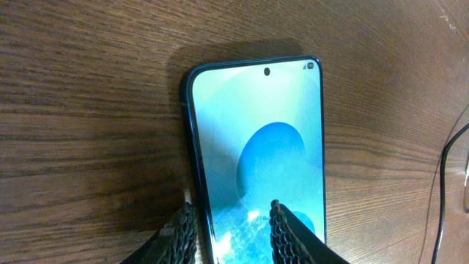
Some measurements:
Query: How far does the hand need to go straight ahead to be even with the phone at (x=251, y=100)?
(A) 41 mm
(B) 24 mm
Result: (B)
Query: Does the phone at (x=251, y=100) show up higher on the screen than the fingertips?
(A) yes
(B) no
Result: (A)
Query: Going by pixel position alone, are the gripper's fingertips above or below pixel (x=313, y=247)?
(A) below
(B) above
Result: (B)
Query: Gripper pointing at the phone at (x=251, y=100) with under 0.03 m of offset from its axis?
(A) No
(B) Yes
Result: (A)
